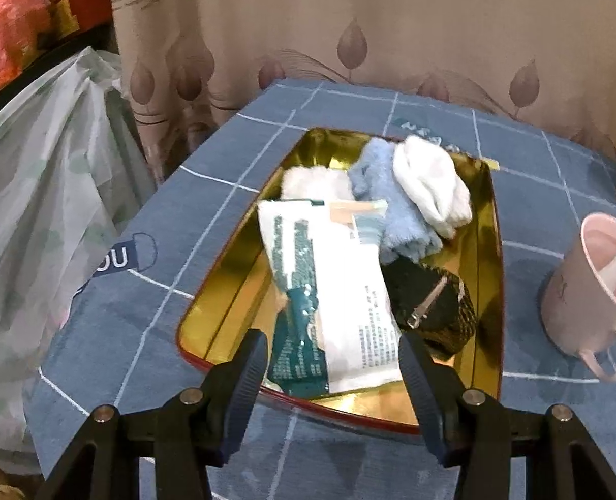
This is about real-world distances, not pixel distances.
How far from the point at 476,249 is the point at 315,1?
0.426 meters

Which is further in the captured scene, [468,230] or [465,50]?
[465,50]

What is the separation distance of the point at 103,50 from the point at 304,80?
1.630ft

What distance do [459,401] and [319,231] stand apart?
0.468 feet

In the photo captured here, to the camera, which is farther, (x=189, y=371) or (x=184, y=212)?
(x=184, y=212)

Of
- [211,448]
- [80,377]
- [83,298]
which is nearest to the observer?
[211,448]

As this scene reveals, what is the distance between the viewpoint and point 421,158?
0.721ft

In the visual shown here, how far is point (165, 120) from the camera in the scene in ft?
1.800

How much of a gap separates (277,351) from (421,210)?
0.428ft

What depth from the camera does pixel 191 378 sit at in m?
0.187

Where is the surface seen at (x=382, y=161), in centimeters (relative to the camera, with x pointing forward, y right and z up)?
(23.5, 5.9, 7.0)

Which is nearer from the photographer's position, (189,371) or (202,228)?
(189,371)

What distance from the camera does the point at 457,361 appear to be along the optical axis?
0.591 ft

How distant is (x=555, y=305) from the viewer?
0.173 m

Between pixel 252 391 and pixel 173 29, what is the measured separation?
24.65 inches

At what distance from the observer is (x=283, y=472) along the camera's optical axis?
14.7 cm

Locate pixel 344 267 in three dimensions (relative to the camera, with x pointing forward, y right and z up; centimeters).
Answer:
(18.1, 2.1, -1.0)

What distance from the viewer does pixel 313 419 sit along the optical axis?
0.167 m

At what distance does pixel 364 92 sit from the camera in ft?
1.434

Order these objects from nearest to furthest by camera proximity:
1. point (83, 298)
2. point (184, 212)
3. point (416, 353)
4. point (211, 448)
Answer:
point (211, 448) < point (416, 353) < point (83, 298) < point (184, 212)

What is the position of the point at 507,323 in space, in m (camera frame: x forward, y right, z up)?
(0.194, 0.148, -0.056)

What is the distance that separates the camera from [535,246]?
23.7cm

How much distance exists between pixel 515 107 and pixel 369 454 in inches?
20.34
